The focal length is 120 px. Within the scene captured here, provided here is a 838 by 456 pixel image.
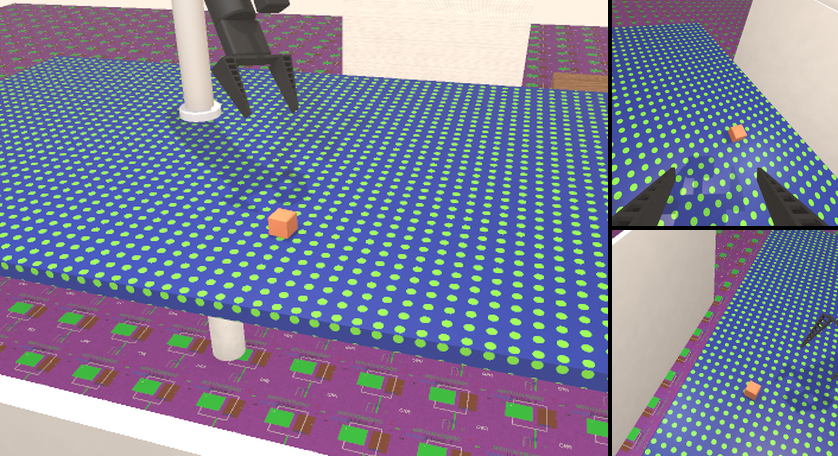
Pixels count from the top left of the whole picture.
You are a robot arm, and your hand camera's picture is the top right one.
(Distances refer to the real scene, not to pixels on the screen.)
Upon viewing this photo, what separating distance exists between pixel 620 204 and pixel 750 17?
3.199 feet

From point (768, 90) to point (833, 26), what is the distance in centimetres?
40.0

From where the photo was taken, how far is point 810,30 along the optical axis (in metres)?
0.54

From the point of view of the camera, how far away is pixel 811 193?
28.8 cm

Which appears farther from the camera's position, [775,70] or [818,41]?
[775,70]

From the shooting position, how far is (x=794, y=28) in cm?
57.8

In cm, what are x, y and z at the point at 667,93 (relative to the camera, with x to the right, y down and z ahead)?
(-17.2, -5.7, 33.4)

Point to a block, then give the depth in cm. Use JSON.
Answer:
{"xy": [737, 133], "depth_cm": 28.7}

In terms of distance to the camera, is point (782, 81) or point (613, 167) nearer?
point (613, 167)

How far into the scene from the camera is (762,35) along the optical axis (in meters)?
0.72

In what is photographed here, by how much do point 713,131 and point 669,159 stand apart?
0.390 feet

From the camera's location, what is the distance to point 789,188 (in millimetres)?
281

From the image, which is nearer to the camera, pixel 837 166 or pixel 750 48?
pixel 837 166

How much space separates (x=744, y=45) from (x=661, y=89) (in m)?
0.73

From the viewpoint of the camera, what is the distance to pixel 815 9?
50.3 cm

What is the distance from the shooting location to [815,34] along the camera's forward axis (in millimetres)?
530

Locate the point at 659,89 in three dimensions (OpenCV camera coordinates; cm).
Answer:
(-19.6, -7.0, 33.6)

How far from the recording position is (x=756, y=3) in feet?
2.23
